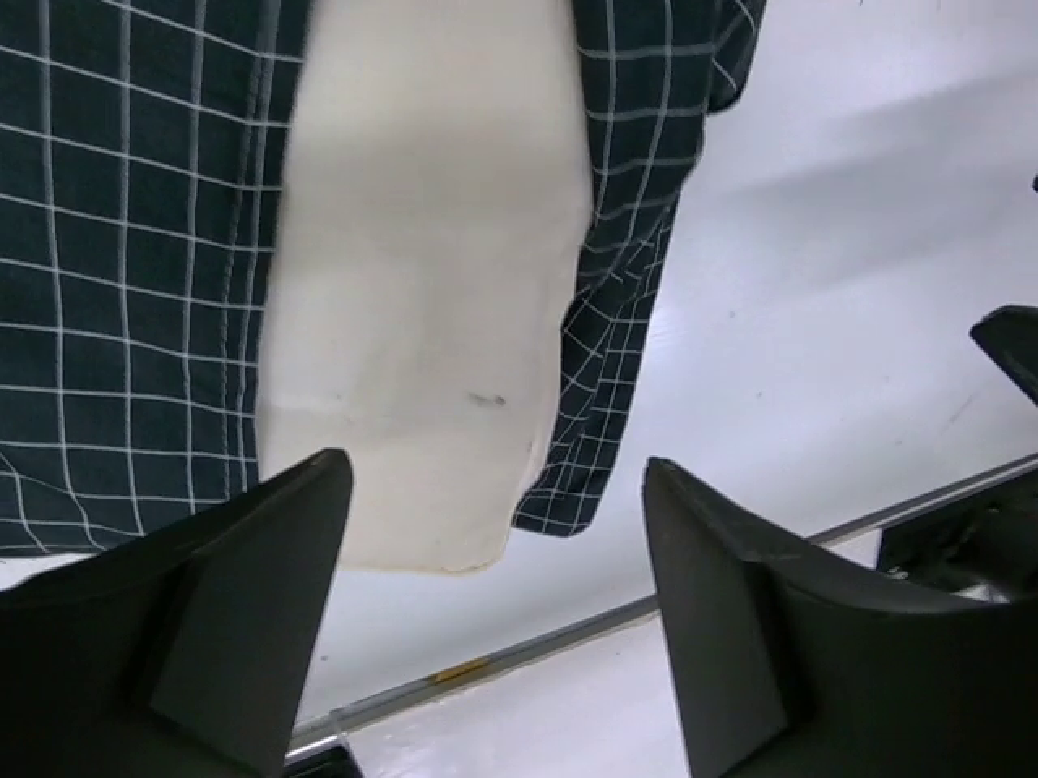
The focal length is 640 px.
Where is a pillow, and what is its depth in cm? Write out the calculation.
Pixel: (422, 276)
Opposite edges: (275, 260), (571, 299)
Size in the image = √((571 − 275)² + (299 − 260)²) = 299 px
Real size ≈ 9.8 cm
Depth = focal length × real size ÷ size in the image = 640 × 9.8 ÷ 299 = 21.0 cm
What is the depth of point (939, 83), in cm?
33.2
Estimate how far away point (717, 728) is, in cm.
9.5
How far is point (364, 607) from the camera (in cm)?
36.6
